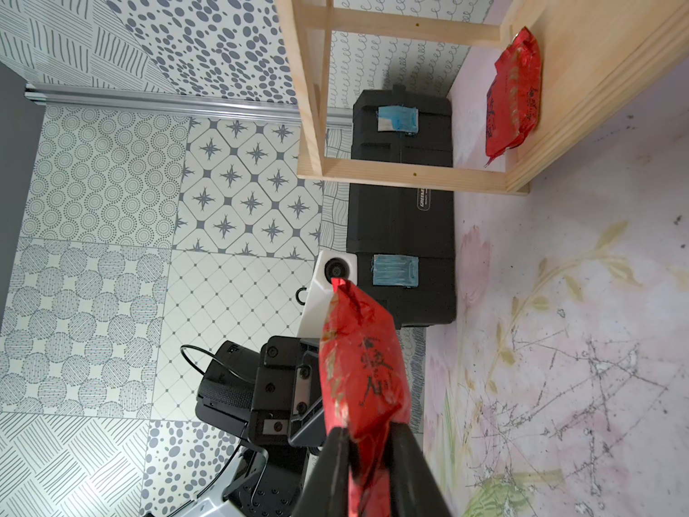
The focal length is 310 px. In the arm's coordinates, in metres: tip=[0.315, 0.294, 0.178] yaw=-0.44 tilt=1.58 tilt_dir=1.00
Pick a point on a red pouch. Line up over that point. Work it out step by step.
Red pouch: at (514, 92)
Where the gripper would land: right of the image
Gap right in the image: about 0.137 m, ignoring height (the point only appears left of the landing spot because of the viewpoint)
Gap up in the image: about 0.215 m
Image right, in the arm's axes = (cos(yaw), sin(yaw)) = (cos(-0.44), sin(-0.44)) = (0.905, -0.426)
Image up, in the arm's axes = (-sin(yaw), cos(yaw)) = (0.426, 0.905)
Move = gap right * image right + gap up * image up = 0.137 * (0.905, -0.426) + 0.215 * (0.426, 0.905) = (0.216, 0.136) m
Goal = tip + move = (0.315, 0.294) + (0.216, 0.136) = (0.531, 0.430) m
Length of the move = sqrt(0.216^2 + 0.136^2) = 0.255 m
Lined up before the move (within 0.02 m)? 0.255 >= 0.02, so no
